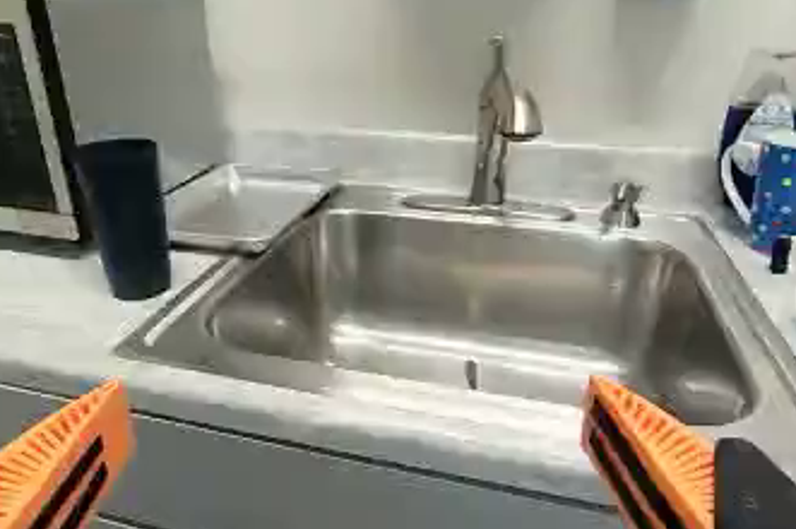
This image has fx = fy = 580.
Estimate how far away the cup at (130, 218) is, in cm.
59.6
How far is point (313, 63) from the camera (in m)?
0.975
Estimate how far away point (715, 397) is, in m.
0.539
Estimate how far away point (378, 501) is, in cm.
48.7
